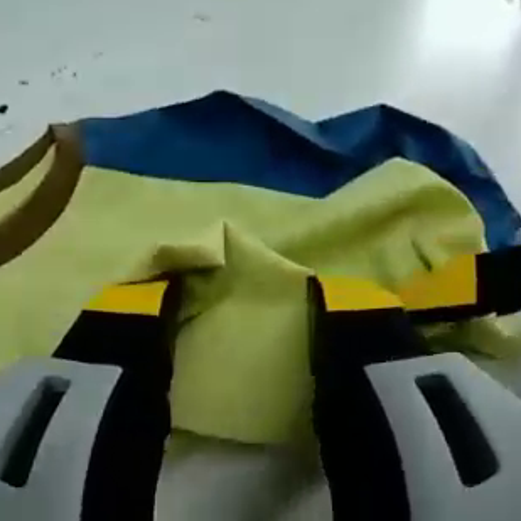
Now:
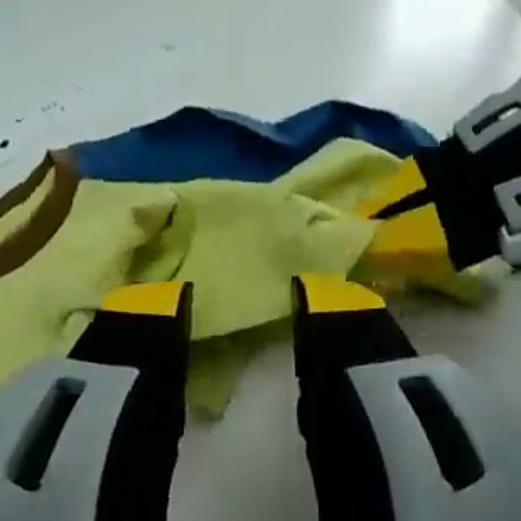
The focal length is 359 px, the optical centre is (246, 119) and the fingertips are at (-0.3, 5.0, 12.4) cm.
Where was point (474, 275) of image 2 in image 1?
[512, 336]
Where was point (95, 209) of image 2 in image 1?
[99, 202]
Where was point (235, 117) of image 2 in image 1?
[273, 110]
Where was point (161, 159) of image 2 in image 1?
[182, 149]
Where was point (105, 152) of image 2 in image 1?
[118, 133]
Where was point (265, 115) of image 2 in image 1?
[304, 112]
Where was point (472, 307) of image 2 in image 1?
[506, 363]
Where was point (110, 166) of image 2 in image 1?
[122, 150]
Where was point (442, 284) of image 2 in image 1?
[480, 345]
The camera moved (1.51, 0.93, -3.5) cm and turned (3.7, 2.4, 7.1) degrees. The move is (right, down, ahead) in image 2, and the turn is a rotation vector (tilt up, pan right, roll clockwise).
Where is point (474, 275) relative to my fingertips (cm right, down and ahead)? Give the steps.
Match in image 1: (512, 336)
Lens distortion: too large to triangulate
Estimated depth ~ 15.9 cm
Right of the camera ~ 13.0 cm
Down from the camera ~ 8.9 cm
From the fingertips = (right, down, depth) - fingertips = (13.0, 8.9, 15.9) - (-0.3, 5.0, 12.4) = (13.3, 3.9, 3.5) cm
Between the fingers? no
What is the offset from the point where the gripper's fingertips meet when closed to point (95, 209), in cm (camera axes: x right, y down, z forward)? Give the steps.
Match in image 1: (99, 202)
Lens distortion: noticeable, but triangulation still works here
With the camera's turn undone = (99, 202) rotated by (-3.7, -2.4, -7.1) degrees = (92, 248)
Parallax in y = 248 - 209 = 39 px
Pixels from centre = 248 - 119 = 129 px
Depth = (focal length * move down - pixels from centre * move ahead) / parallax = (359 * 0.93 - 129 * (-3.5)) / 39 = (333.87 - (-451.5)) / 39 = 785.37 / 39 = 20.1 cm
Right of the camera ~ -9.3 cm
Down from the camera ~ 5.6 cm
From the fingertips = (right, down, depth) - fingertips = (-9.3, 5.6, 20.1) - (-0.3, 5.0, 12.4) = (-9.0, 0.6, 7.7) cm
Between the fingers? no
